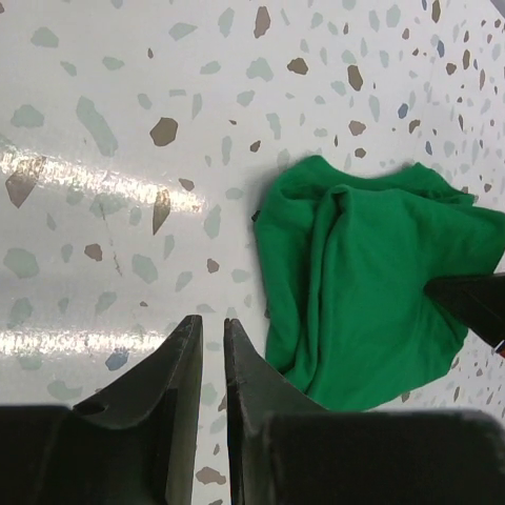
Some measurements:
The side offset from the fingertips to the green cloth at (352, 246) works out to 9.5cm to the right.
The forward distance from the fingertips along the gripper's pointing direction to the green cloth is 12.4cm.
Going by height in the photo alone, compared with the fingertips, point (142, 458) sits lower.
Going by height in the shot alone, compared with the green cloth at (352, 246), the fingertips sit lower.
